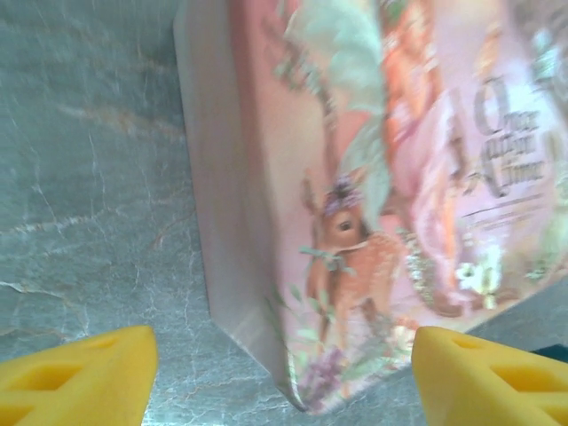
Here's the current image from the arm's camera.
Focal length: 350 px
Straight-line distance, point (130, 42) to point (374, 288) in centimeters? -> 15.8 centimetres.
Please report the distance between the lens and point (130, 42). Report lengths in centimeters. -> 16.5 centimetres.
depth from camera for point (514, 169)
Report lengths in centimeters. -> 18.7 centimetres.
